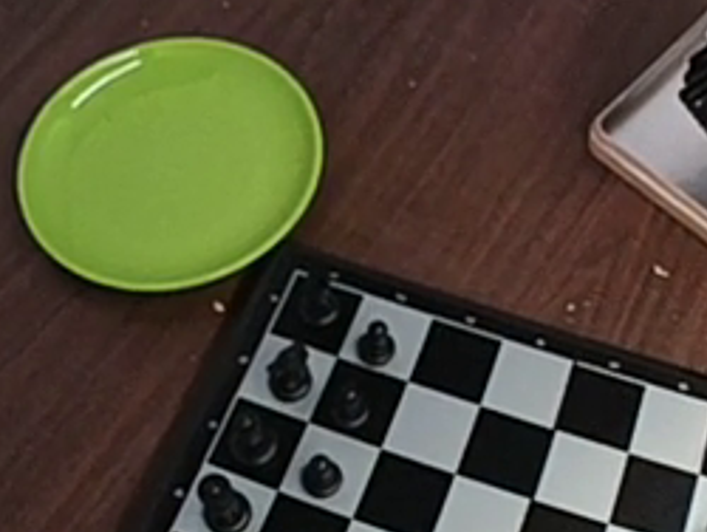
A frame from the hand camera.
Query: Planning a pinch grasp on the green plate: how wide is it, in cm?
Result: Roughly 15.0cm.
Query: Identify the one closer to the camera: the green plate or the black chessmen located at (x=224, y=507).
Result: The black chessmen.
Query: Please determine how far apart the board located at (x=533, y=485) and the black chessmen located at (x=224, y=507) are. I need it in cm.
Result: Roughly 12.1cm.
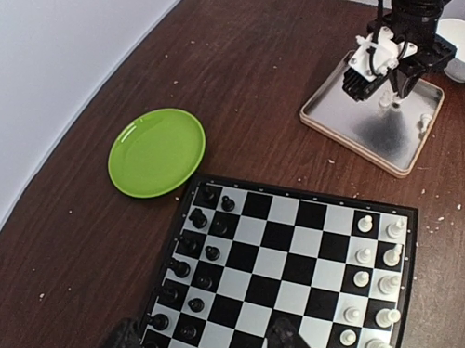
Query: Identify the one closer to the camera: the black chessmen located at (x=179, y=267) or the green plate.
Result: The black chessmen.
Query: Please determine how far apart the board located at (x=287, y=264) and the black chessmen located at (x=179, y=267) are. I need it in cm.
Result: Roughly 11.9cm.
